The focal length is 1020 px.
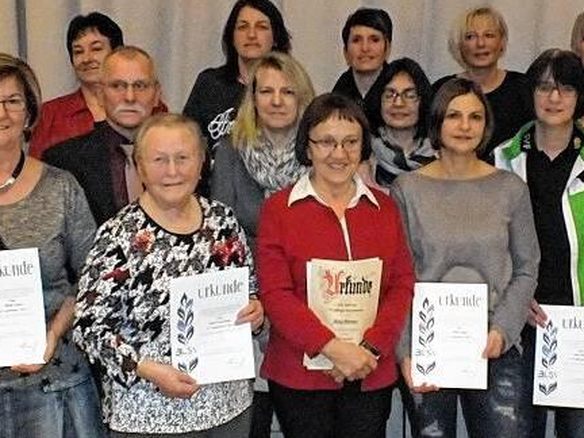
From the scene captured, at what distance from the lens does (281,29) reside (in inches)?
175

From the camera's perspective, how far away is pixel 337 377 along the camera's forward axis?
3201mm

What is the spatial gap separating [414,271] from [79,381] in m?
1.14

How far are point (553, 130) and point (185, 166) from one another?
140 cm

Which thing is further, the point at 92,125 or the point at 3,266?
the point at 92,125

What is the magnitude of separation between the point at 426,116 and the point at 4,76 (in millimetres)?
1582

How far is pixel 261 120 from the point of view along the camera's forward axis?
11.9ft

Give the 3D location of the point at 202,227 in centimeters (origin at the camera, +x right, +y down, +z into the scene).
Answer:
(-27, 3, 304)

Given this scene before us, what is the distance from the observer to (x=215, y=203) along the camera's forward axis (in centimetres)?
316

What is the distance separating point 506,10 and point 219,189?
2.62m

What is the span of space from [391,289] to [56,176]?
111 centimetres

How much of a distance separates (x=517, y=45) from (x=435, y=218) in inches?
97.2

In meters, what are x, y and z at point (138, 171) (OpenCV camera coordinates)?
(-0.46, -0.14, 3.09)

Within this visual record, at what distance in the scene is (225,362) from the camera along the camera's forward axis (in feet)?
9.99

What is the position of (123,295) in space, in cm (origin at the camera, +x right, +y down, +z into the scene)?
(-48, 22, 293)

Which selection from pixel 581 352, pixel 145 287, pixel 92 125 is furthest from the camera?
pixel 92 125

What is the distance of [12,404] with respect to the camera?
3.02 m

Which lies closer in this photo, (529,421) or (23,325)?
(23,325)

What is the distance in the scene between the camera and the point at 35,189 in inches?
121

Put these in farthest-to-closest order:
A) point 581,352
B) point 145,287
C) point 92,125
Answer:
point 92,125 → point 581,352 → point 145,287

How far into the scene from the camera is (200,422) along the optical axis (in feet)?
9.79

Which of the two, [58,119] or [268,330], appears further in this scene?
[58,119]

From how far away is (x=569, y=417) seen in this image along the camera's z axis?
12.1 ft
